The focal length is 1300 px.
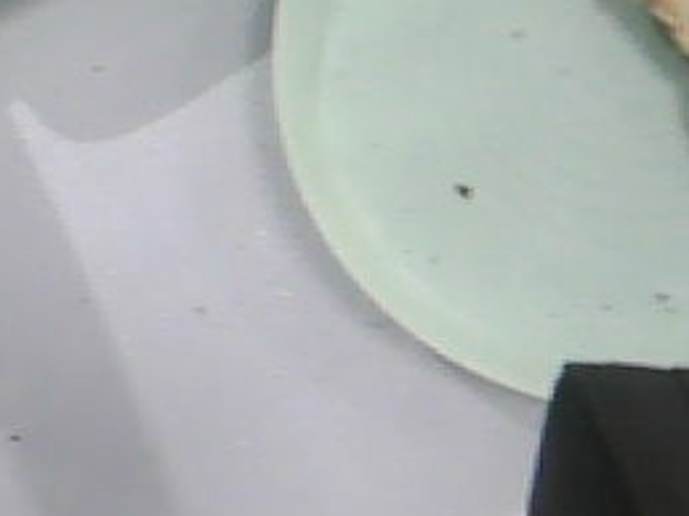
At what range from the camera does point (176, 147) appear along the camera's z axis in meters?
0.363

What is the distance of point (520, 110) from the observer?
1.125 ft

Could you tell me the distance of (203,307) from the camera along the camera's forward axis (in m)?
0.357

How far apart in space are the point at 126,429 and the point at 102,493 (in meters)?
0.018

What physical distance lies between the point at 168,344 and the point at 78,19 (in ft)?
0.323

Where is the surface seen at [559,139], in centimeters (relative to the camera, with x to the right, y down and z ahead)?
(5.5, -3.1, 34.1)

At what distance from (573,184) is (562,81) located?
27 mm

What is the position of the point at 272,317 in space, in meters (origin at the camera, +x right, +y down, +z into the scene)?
(-0.019, 0.016, 0.353)

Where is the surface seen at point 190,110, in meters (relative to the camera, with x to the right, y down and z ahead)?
(-0.043, -0.041, 0.363)

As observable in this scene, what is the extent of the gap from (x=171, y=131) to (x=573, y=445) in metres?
0.268

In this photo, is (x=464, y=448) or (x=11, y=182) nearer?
(x=464, y=448)

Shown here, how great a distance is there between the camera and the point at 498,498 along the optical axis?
34.0 cm

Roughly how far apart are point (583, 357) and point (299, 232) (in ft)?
0.263

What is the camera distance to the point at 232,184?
1.177 feet

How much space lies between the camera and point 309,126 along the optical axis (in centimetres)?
34.2

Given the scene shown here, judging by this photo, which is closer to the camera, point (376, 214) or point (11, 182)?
point (376, 214)

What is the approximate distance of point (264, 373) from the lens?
13.89 inches

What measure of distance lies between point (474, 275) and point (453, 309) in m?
0.011

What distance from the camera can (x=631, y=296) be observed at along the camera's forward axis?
0.334 m

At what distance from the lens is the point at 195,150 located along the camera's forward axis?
1.188ft
